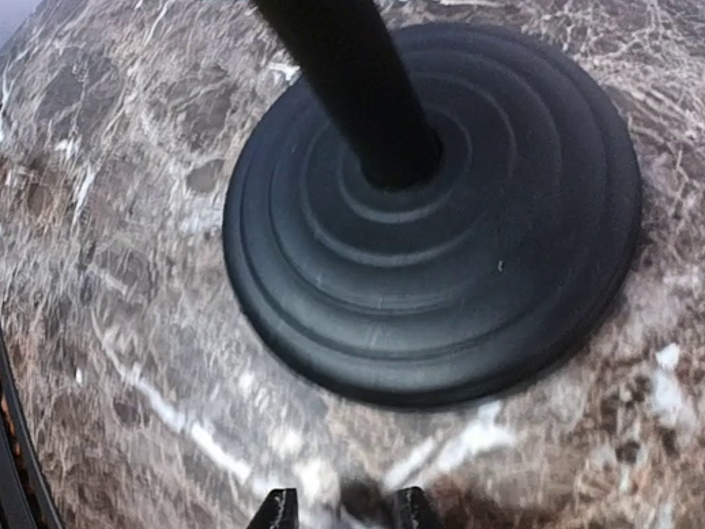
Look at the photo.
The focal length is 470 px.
**I'd like the distance from the camera to pixel (244, 380). I need it in cm. Just the number.**
12.4

**Please tell me the depth of pixel (433, 14) as seen from the camera. I need it in cm. Just the number.**
14.8

**What depth does the camera see pixel (426, 369) at, in cm? Just the number.**
9.4

**Let me know the depth of pixel (298, 488). I need it in cm. Just the number.**
10.7

**In this picture, how far from the camera is pixel (666, 240), in cm? Just the number.**
9.5

**depth from camera for pixel (538, 136)
I need it in cm. Just the number.**
9.8

